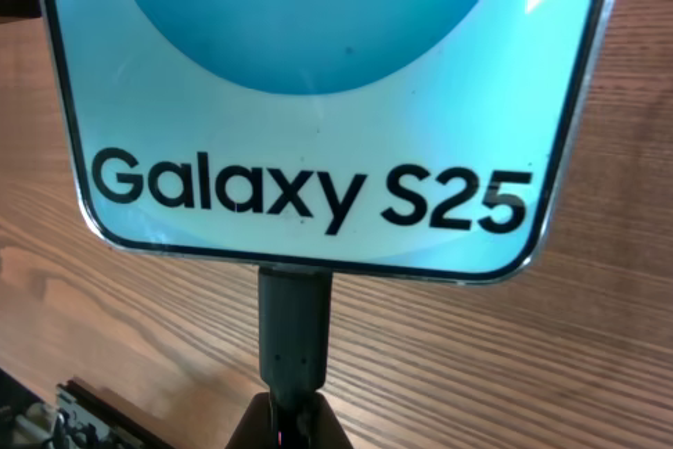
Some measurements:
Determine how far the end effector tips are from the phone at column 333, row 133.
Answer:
About 0.061 meters straight-line.
